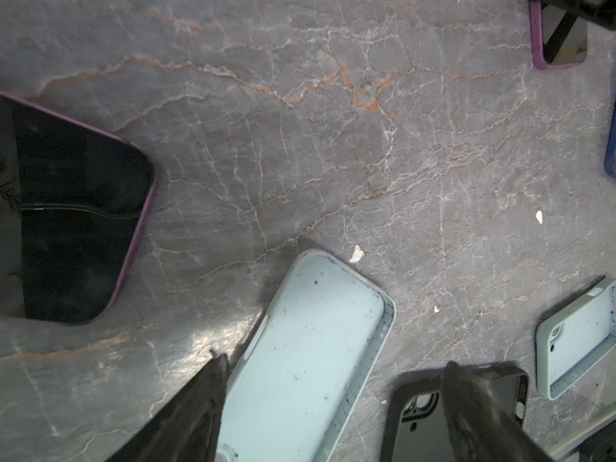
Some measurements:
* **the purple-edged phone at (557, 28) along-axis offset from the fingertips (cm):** 19.5
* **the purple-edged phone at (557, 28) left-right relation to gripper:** right
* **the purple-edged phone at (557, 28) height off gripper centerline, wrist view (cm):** up 12.1
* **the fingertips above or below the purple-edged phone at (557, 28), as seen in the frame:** below
